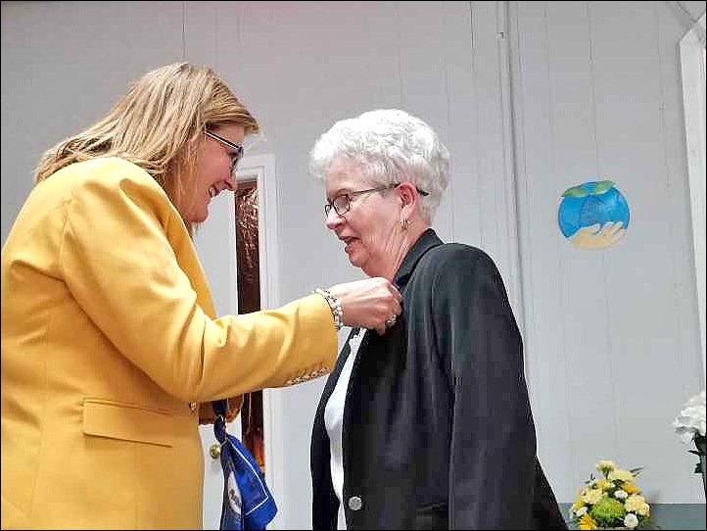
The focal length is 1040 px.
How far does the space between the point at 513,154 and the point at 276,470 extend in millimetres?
834

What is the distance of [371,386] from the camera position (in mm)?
1519

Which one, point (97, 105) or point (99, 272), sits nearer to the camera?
point (99, 272)

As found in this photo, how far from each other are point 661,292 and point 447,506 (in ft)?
2.47

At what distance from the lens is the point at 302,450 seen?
5.94 ft

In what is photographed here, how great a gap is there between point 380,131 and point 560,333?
2.11 ft

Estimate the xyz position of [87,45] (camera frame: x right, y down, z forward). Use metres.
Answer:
(-0.74, -0.61, 2.89)

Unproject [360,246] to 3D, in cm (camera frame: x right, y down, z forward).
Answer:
(1, -3, 169)

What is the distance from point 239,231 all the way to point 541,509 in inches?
26.4

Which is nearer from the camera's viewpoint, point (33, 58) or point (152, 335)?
point (152, 335)

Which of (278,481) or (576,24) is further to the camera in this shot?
(576,24)

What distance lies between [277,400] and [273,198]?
14.4 inches

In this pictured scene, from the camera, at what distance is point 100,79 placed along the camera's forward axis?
9.13ft

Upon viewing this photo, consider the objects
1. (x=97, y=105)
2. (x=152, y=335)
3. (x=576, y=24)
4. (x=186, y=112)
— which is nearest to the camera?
(x=152, y=335)

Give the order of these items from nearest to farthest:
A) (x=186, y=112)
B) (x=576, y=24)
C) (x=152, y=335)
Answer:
(x=152, y=335) < (x=186, y=112) < (x=576, y=24)

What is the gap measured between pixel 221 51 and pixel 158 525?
1150 mm

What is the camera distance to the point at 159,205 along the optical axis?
126cm

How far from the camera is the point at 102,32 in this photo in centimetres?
278

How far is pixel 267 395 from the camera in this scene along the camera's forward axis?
1876mm

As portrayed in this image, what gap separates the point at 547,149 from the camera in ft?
6.94

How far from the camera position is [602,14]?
7.34 ft

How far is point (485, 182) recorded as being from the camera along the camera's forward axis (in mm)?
2141

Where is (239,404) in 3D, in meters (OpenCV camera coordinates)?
(-0.18, 0.21, 1.60)
